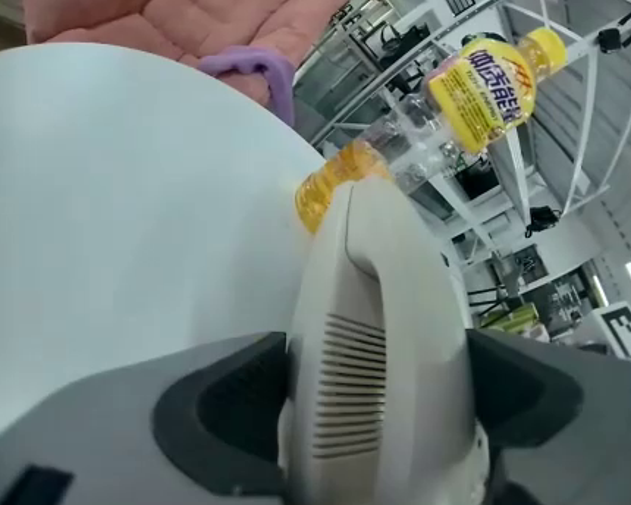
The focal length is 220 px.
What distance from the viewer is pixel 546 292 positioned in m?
3.233

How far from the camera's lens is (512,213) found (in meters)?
3.605

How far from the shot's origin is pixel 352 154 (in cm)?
14.2

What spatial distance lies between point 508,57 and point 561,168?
186.4 centimetres

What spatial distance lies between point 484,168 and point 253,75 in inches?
129.11

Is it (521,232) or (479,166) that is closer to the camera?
(479,166)

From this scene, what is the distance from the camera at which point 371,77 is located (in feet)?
3.385

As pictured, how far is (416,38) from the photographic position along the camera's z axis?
1698mm

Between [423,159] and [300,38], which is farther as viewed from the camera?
[300,38]

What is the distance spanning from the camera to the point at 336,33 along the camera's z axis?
0.900 metres

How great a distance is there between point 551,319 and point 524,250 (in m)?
1.885

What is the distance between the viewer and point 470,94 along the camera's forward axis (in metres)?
0.080

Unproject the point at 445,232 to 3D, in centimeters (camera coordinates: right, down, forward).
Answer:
(145.5, -20.0, 219.9)

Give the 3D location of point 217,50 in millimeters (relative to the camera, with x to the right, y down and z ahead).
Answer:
(-321, -555, 487)

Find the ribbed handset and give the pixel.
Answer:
[379,357]

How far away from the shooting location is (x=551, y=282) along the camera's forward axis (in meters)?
3.142

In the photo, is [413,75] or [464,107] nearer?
[464,107]

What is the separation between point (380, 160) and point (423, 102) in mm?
47
